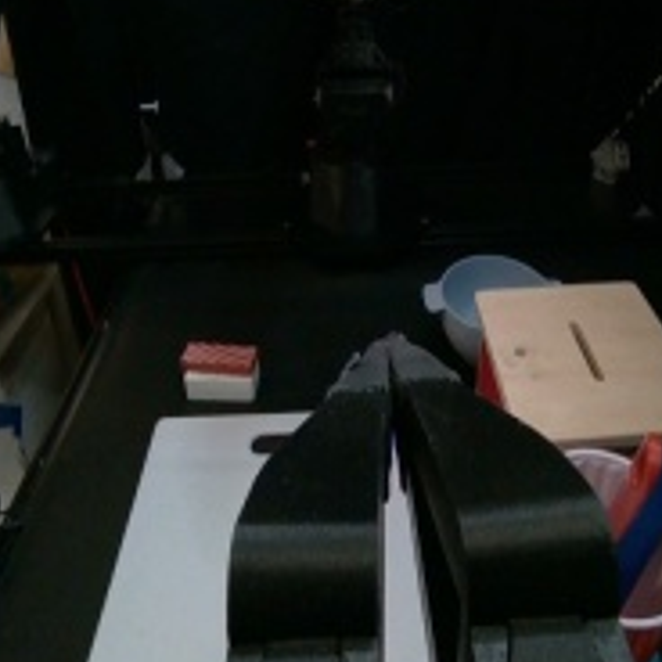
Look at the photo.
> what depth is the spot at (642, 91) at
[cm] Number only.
79.9
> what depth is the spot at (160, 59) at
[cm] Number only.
83.3
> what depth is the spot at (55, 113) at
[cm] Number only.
89.4
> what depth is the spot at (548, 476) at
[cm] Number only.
8.0
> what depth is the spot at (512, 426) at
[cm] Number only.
9.3
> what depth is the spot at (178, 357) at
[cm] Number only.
64.0
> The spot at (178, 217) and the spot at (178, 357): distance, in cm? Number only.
26.9
